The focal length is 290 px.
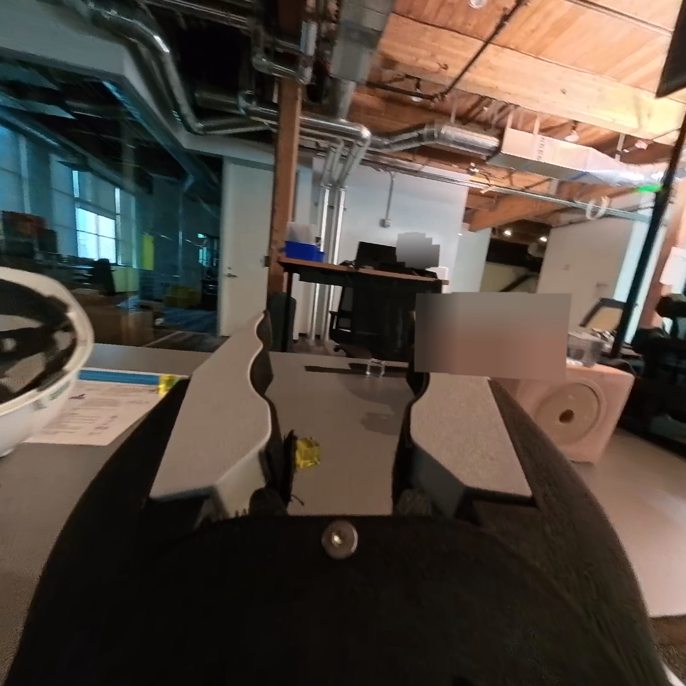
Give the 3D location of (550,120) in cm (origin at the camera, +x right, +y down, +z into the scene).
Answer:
(274.9, -294.9, 382.2)

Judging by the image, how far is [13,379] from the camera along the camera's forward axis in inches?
11.24

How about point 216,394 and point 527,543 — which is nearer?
point 527,543

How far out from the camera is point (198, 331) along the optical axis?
4.32 metres

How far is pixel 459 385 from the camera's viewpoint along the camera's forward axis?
89 millimetres

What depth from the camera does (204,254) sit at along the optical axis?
446.5 centimetres

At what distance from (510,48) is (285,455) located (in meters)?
4.30

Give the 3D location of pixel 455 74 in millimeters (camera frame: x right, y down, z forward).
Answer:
(1096, -2628, 2817)

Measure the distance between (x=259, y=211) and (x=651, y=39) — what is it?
4292 millimetres

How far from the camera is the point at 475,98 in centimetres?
360.5

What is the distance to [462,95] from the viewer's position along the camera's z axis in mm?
3598

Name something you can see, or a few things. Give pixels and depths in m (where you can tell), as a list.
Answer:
- yellow block (307,453): 0.372 m
- beige box (568,412): 0.409 m
- clear block (374,365)
- grey table (352,478): 0.336 m
- white helmet-like shell (55,393): 0.305 m
- black strip (326,368): 0.767 m

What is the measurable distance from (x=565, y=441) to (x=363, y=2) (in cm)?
258.9

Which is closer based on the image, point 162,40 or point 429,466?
point 429,466

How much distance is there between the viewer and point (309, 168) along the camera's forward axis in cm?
400.9

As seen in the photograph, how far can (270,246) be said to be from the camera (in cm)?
283.7

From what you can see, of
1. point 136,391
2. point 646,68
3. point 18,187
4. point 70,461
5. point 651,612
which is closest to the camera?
point 651,612

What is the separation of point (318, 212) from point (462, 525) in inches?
195.25
